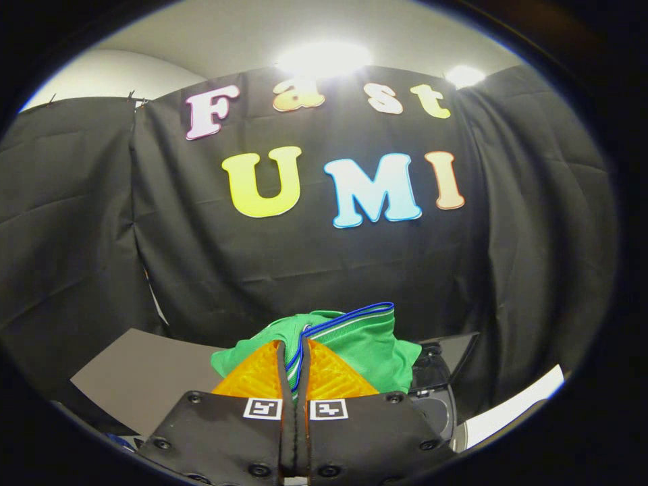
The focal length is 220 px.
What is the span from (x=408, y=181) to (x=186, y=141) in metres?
0.956

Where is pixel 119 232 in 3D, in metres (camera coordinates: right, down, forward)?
(-0.831, -0.057, 0.591)

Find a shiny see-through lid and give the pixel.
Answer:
[435, 379]

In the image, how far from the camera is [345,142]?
0.789 metres

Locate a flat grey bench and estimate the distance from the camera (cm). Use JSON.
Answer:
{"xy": [145, 379], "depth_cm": 20.5}

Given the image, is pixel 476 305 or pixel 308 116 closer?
pixel 308 116

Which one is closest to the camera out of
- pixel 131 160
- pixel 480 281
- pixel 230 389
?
pixel 230 389

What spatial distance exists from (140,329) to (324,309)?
33.85 inches

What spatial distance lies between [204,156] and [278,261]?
0.596 metres

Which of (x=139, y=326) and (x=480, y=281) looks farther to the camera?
(x=480, y=281)

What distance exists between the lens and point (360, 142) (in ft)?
2.592

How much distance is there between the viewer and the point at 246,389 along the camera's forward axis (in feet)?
0.230

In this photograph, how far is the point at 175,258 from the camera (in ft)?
2.511

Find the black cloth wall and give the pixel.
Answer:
[65,236]

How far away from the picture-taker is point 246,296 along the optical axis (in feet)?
2.836

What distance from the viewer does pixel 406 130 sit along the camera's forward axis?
0.783 meters

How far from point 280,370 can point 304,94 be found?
104.1 centimetres

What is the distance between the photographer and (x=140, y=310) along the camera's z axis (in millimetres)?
654

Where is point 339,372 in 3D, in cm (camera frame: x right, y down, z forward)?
(1.0, 7.6, 9.2)

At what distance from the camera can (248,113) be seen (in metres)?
0.721
